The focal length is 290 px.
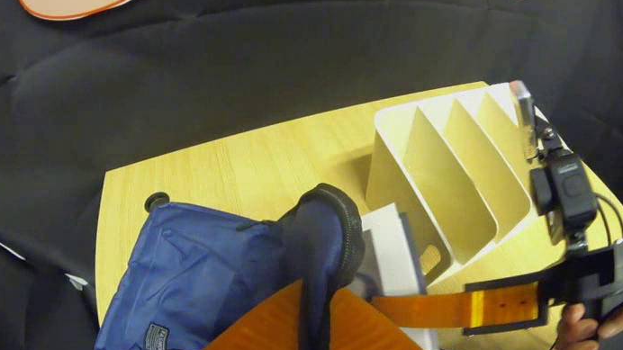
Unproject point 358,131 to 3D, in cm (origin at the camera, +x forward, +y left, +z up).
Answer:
(63.0, -10.6, 10.9)

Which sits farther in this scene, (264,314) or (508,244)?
(508,244)

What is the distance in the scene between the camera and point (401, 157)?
1.611 ft

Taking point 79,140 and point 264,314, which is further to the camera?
point 79,140

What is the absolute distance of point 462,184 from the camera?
36.2 cm

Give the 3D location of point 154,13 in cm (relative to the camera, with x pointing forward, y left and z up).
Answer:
(31.8, 23.4, 27.1)

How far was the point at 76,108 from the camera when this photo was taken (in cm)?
38.3

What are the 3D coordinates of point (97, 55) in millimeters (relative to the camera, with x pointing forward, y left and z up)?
(330, 344, 216)

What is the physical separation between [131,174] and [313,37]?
19.91 inches

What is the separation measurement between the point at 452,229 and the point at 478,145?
0.526 feet

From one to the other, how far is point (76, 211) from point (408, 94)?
0.897 meters

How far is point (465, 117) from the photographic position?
0.415m

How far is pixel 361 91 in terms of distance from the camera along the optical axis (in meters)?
0.633

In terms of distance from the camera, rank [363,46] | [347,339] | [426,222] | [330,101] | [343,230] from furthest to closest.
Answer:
[330,101] > [363,46] > [426,222] > [343,230] > [347,339]

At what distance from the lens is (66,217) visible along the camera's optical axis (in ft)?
1.594

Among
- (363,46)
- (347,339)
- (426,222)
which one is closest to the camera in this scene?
(347,339)

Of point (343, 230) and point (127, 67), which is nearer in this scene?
point (343, 230)

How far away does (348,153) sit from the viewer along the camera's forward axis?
1.937ft

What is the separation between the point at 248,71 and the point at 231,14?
133 millimetres

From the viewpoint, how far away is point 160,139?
0.548 m

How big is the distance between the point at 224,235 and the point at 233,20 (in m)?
0.370

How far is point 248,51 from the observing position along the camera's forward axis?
0.445 m

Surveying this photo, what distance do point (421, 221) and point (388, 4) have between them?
0.438 metres
